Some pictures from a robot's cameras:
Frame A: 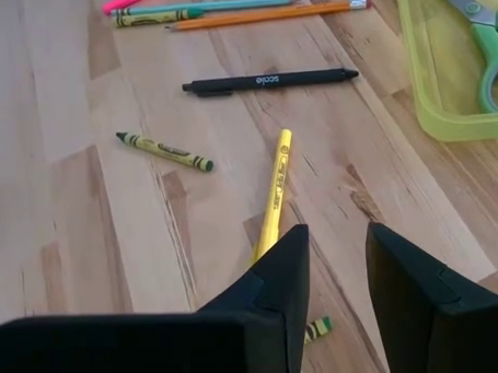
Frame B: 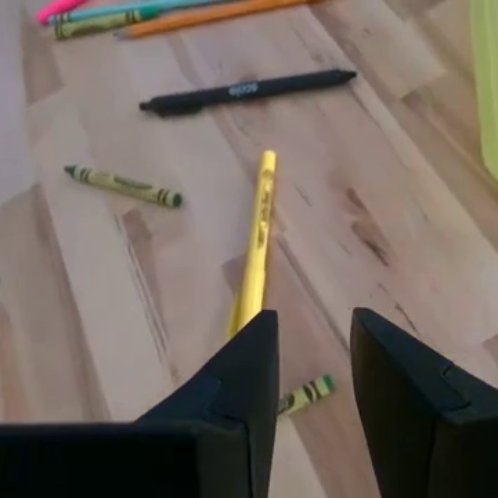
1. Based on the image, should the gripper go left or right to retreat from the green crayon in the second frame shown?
right
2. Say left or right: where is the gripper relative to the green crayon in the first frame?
right
